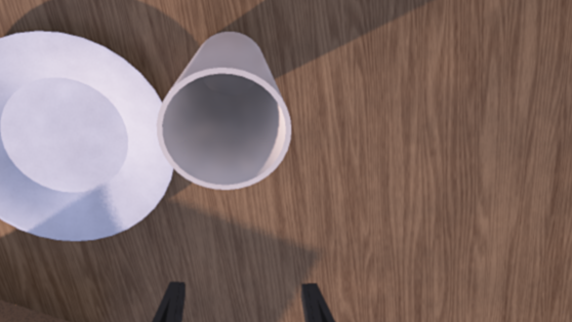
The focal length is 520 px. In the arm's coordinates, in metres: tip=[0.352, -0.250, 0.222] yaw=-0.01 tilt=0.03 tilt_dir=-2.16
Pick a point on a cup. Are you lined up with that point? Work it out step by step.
Cup: pixel (225, 116)
Spot straight below the gripper: (244, 62)
Offset right in the picture ~ -0.014 m
Offset up in the picture ~ -0.028 m
Picture right, in the arm's axes = (cos(yaw), sin(yaw)) = (cos(-0.01), sin(-0.01)) = (1.000, -0.010)
Picture up, in the arm's axes = (-sin(yaw), cos(yaw)) = (0.010, 1.000)
Move = offset right * picture right + offset up * picture up = -0.014 * (1.000, -0.010) + (-0.028) * (0.010, 1.000) = (-0.014, -0.028) m
Goal = tip + move = (0.352, -0.250) + (-0.014, -0.028) = (0.338, -0.278) m
Distance to move = sqrt((-0.014)**2 + (-0.028)**2) = 0.031 m
Lined up (within 0.02 m)? 0.031 >= 0.02, so no
